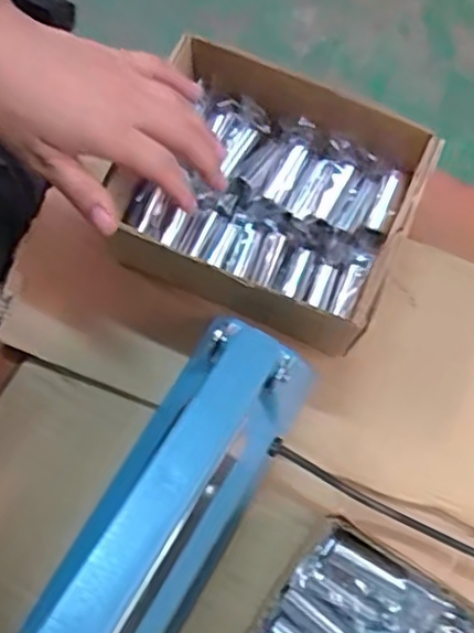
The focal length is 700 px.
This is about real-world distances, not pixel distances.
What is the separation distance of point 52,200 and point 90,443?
183 millimetres

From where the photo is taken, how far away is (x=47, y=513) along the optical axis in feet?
1.587

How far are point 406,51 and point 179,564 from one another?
110.6 cm

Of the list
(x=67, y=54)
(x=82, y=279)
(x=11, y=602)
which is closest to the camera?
(x=67, y=54)

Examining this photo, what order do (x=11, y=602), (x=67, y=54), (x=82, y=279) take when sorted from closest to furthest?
(x=67, y=54), (x=11, y=602), (x=82, y=279)

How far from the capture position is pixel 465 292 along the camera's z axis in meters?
0.523

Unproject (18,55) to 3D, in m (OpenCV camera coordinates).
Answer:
(-0.116, -0.139, 0.384)

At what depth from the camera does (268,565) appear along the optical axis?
0.471 m

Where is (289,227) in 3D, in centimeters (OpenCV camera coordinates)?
(3.8, -6.3, 50.2)

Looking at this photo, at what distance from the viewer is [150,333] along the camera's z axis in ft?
1.662

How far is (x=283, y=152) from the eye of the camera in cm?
50.6

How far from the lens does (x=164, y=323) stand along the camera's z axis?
1.666 feet

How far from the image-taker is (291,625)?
0.415 metres

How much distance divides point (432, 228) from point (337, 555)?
0.261 metres

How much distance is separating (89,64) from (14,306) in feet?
0.604

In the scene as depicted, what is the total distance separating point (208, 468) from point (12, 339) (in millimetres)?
179

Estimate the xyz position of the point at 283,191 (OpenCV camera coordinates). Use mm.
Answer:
(34, -89, 504)

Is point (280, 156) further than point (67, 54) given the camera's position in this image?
Yes

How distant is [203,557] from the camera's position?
450 millimetres

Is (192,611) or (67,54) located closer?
(67,54)

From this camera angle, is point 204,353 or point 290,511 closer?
point 204,353

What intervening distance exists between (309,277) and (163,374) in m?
0.126

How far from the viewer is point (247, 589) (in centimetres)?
46.9
